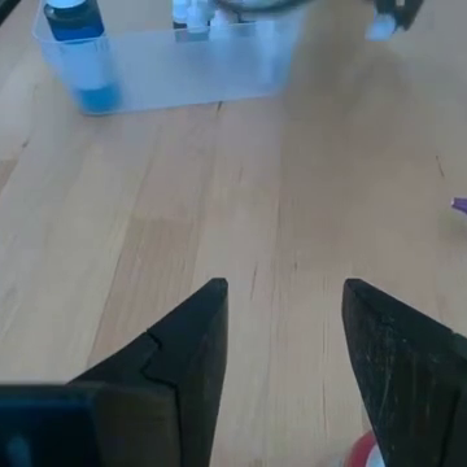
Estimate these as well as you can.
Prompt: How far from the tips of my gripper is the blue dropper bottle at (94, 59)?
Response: The blue dropper bottle at (94, 59) is 25.1 cm away.

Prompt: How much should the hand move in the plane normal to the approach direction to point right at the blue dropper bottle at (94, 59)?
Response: Aligning the claw with the blue dropper bottle at (94, 59) in the gripper's frame takes 11.6 cm left and 6.6 cm up.

